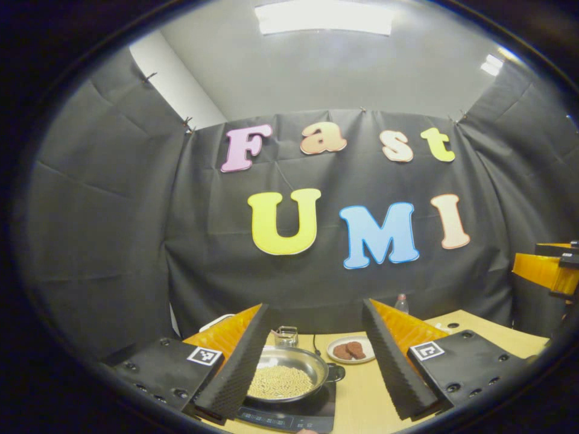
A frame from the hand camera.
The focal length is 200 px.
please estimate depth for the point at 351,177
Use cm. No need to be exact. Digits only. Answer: 90
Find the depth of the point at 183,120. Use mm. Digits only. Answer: 1238
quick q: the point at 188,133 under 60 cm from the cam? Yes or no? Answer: No.
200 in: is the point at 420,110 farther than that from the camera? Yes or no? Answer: No.
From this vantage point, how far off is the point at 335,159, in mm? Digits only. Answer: 959
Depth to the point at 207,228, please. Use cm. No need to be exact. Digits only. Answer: 92
